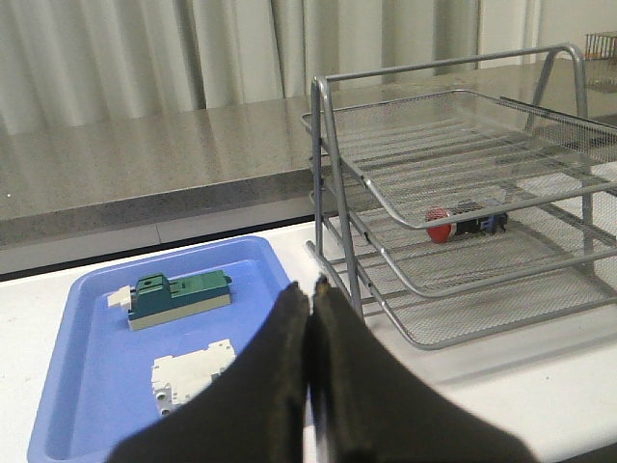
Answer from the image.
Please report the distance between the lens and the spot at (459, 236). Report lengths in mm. approximately 484 mm
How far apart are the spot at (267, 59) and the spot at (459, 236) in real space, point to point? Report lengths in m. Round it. approximately 0.93 m
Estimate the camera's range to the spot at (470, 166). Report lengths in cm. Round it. approximately 52 cm
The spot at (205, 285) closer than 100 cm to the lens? yes
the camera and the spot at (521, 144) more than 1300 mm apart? no
